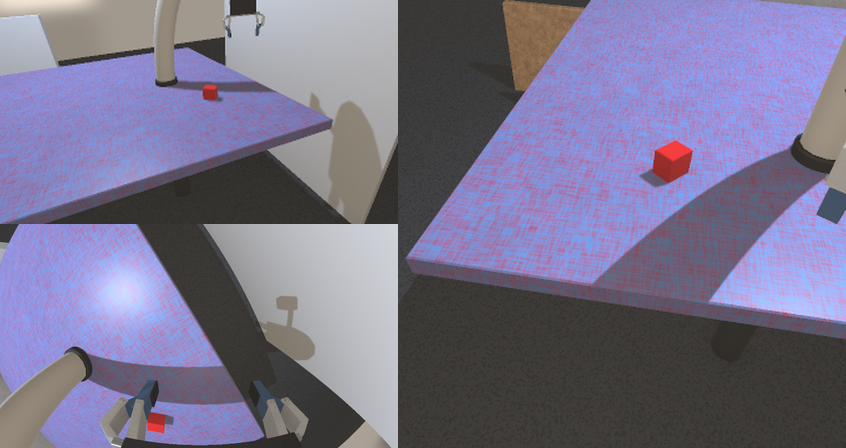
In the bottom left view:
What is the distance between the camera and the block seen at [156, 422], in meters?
I'd estimate 0.310 m.

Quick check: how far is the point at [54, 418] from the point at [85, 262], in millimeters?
Approximately 651 mm.

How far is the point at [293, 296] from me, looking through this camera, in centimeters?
It's about 40.4 cm away.

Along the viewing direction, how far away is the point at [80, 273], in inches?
The point at [80, 273] sits about 9.4 in away.

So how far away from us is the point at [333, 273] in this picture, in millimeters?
About 198 mm.

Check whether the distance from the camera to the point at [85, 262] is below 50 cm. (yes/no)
yes

